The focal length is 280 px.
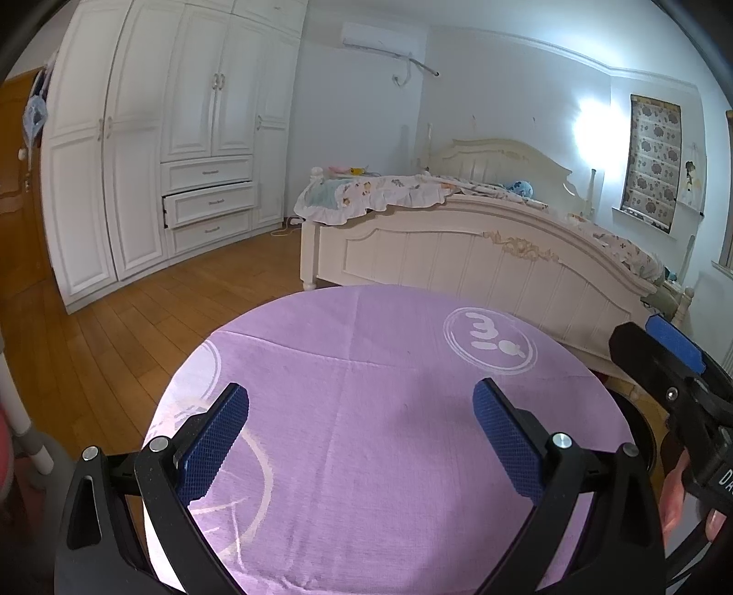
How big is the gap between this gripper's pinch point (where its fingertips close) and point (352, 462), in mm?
117

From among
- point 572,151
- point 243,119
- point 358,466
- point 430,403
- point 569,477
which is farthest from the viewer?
point 572,151

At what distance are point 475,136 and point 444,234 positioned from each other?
2.215 m

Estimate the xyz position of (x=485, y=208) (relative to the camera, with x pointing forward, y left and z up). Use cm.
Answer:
(92.7, -46.6, 36.5)

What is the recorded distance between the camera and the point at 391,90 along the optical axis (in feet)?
7.716

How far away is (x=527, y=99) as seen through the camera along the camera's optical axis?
6.365 ft

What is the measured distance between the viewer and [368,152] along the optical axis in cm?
266.6

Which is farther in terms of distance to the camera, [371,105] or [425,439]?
[371,105]

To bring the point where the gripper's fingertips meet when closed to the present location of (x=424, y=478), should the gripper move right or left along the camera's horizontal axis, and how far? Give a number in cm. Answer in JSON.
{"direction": "right", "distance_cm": 5.3}

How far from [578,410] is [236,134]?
247.5 centimetres

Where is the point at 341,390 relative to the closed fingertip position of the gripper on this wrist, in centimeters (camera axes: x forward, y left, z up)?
(14.2, 1.8, -4.9)

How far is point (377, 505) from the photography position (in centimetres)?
17.1

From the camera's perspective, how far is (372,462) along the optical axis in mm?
206

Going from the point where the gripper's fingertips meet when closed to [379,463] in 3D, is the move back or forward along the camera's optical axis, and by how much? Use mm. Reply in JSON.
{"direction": "forward", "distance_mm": 74}

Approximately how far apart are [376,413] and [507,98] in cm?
327.5

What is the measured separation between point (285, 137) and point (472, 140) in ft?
6.218

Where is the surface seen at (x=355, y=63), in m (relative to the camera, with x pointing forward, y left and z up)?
(2.071, 0.048, 2.461)

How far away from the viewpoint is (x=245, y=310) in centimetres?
135.5

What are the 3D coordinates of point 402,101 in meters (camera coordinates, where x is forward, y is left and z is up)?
(2.454, -0.466, 2.234)

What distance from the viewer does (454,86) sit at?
2233 millimetres

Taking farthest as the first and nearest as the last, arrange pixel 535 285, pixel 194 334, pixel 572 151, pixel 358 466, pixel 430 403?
1. pixel 572 151
2. pixel 194 334
3. pixel 535 285
4. pixel 430 403
5. pixel 358 466

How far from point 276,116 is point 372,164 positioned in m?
1.141

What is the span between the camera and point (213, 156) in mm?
1690

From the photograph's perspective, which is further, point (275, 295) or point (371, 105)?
point (371, 105)

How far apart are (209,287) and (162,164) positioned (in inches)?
36.35

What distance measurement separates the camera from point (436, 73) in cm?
224.5
